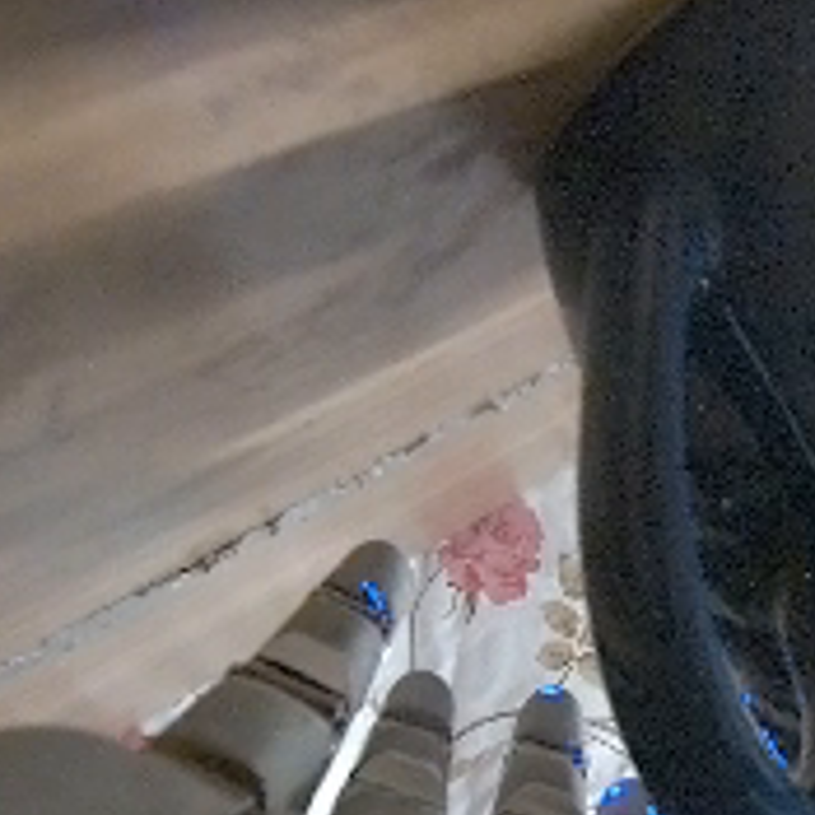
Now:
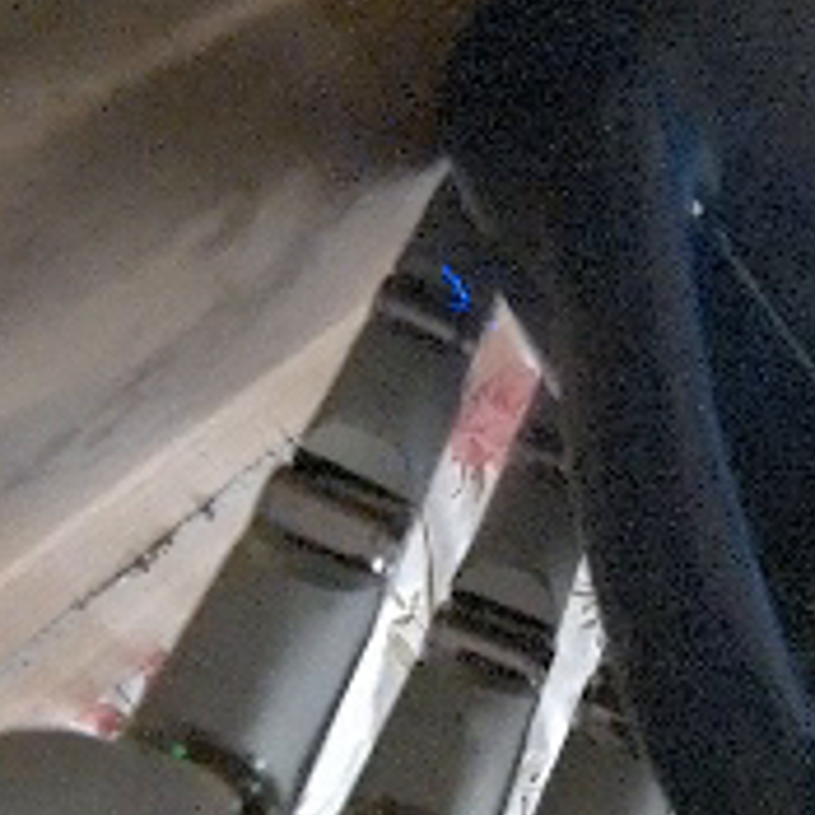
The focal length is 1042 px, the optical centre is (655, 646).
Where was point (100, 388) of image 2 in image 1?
[306, 287]
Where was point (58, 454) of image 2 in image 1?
[245, 350]
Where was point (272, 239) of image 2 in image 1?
[473, 187]
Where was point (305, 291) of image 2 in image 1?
[460, 269]
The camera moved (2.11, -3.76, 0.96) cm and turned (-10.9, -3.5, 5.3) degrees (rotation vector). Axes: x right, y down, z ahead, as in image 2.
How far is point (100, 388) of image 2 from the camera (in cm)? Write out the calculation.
In image 1: (306, 287)
Lens distortion: small, but non-square pixels can throw off triangulation
Depth ≈ 12.0 cm
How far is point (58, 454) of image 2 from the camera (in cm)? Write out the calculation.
In image 1: (245, 350)
Lens distortion: small, but non-square pixels can throw off triangulation
Depth ≈ 12.8 cm
